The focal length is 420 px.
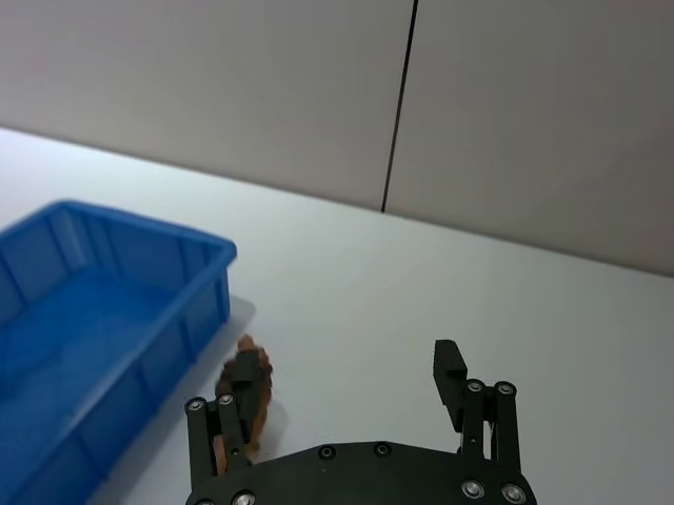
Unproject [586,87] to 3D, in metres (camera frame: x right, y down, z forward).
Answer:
(0.238, -0.157, 0.389)

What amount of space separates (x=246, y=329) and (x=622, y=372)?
1.042 feet

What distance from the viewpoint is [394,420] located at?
29.5cm

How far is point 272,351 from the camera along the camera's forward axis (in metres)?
0.337

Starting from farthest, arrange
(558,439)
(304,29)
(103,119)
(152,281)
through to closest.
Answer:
(103,119)
(304,29)
(152,281)
(558,439)

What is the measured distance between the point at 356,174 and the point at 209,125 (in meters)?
0.206

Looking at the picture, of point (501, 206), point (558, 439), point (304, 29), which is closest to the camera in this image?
point (558, 439)

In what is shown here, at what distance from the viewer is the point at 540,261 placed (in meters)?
0.464

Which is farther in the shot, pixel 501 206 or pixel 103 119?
pixel 103 119

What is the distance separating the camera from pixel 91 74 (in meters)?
0.549

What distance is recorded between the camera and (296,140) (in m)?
0.517

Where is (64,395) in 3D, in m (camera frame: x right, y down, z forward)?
(-0.190, 0.100, 0.288)

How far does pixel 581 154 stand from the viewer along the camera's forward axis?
16.61 inches

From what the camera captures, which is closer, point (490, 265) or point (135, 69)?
point (490, 265)

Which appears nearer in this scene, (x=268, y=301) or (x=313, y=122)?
(x=268, y=301)

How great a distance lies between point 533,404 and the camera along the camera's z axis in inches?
12.30

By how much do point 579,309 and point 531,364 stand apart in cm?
10.4

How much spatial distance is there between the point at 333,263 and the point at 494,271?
0.567 ft

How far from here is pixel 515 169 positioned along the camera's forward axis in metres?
0.453

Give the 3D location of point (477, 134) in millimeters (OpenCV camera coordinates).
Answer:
(154, -128, 446)

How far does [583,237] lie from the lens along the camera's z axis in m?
0.468

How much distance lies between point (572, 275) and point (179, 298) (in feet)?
1.308

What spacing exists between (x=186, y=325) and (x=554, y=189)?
0.398 m
